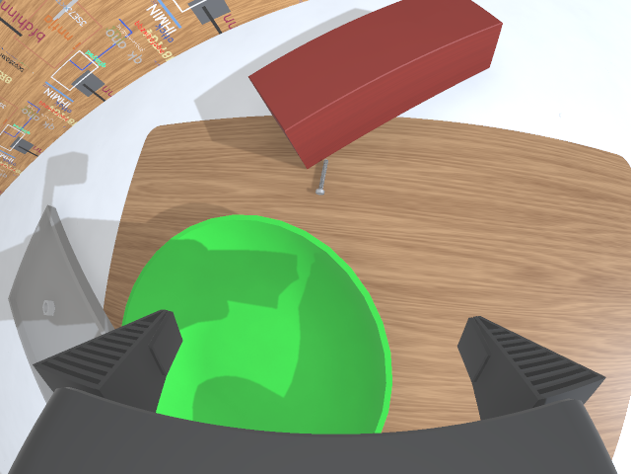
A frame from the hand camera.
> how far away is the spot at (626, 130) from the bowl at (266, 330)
~33.0 cm
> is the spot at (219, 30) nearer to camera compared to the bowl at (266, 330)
no
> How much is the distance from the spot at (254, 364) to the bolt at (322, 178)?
~12.7 cm
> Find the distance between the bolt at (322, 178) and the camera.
~19.6 cm
